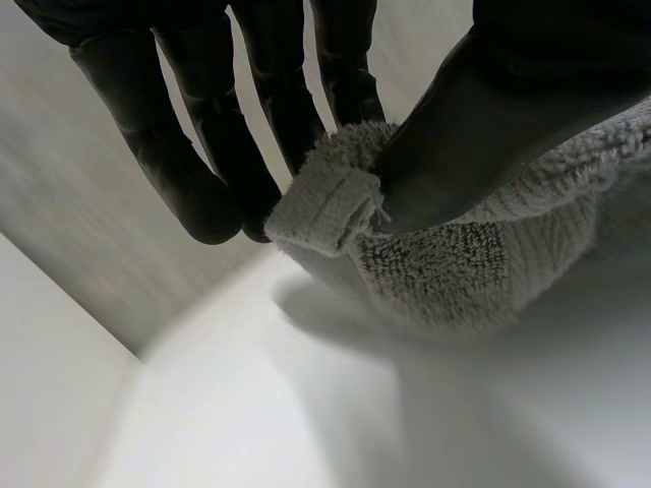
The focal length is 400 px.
The distance from the camera to point (44, 251) is 0.626 metres.
The distance from the camera to point (124, 289) is 0.669 metres.
The distance from the camera to point (187, 374) is 0.467 metres.
The distance from the camera to point (3, 230) is 0.605 metres.
